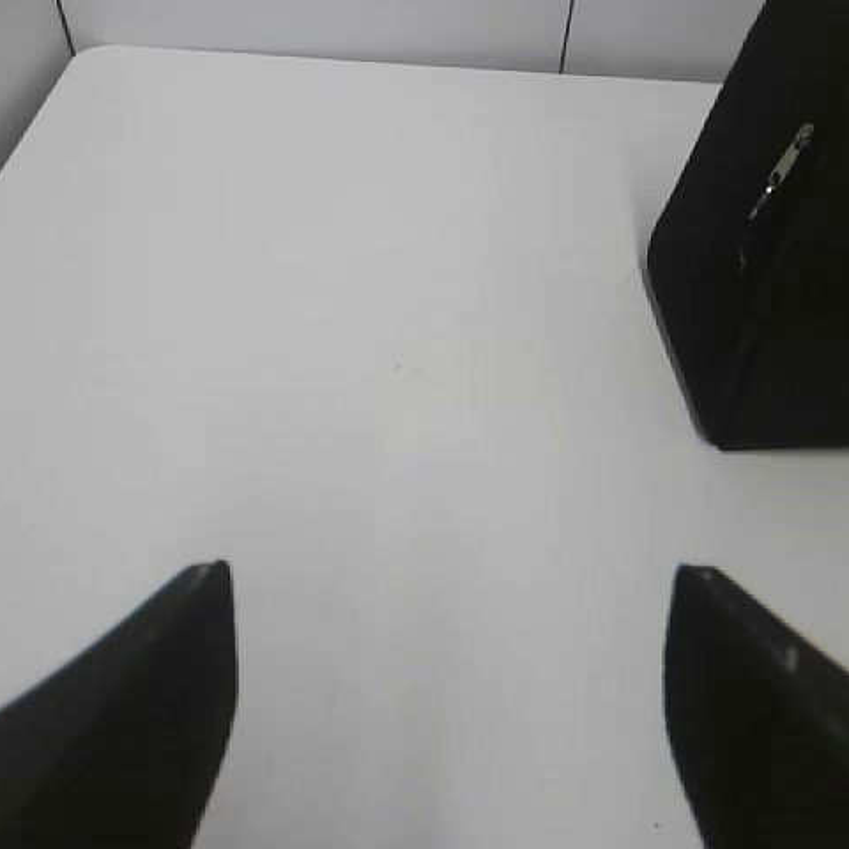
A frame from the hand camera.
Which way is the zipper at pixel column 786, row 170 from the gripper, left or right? Right, as far as I can tell.
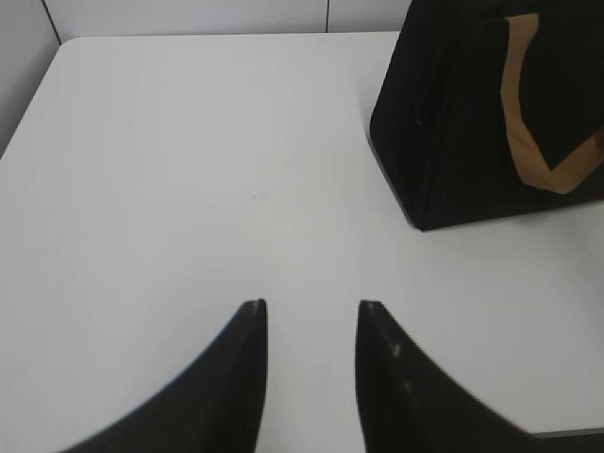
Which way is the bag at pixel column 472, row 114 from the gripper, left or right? Right, as far as I can tell.
